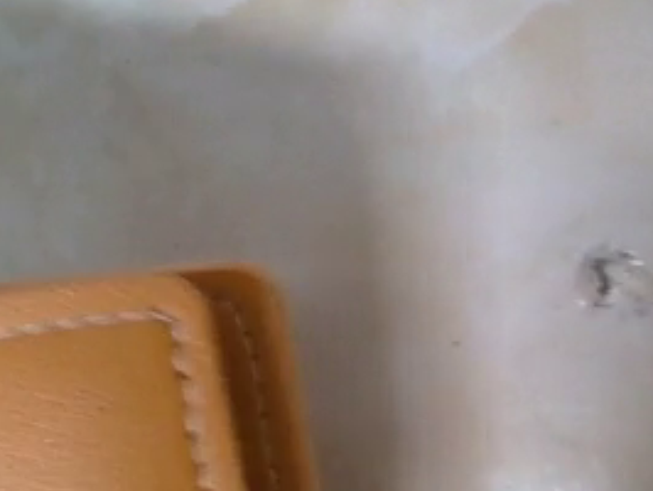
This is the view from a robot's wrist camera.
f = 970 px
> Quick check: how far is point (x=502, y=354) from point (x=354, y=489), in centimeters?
approximately 2.8 centimeters
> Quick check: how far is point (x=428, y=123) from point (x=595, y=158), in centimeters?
approximately 1.9 centimeters
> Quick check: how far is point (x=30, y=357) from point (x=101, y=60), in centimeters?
approximately 4.7 centimeters
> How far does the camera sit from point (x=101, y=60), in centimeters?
approximately 12.8 centimeters
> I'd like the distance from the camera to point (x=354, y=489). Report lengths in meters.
approximately 0.119 meters
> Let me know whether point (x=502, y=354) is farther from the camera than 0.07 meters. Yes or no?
yes
